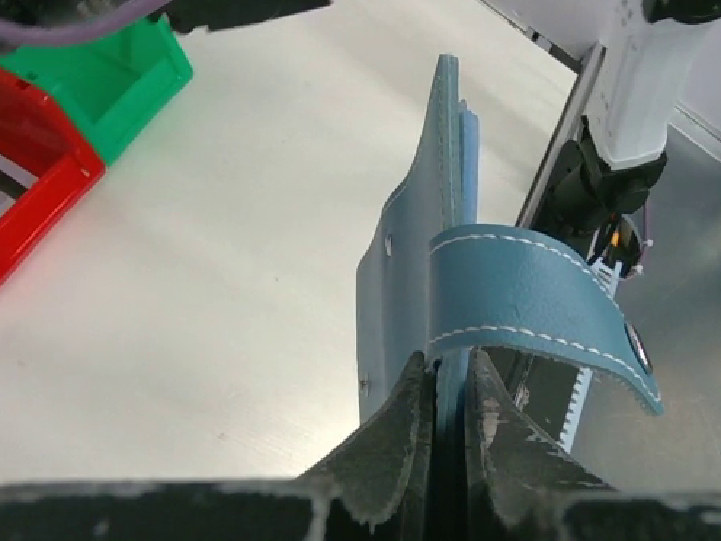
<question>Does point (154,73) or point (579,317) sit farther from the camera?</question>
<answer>Point (154,73).</answer>
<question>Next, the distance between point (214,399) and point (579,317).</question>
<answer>417 mm.</answer>
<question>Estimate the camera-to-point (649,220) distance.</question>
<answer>722 mm.</answer>
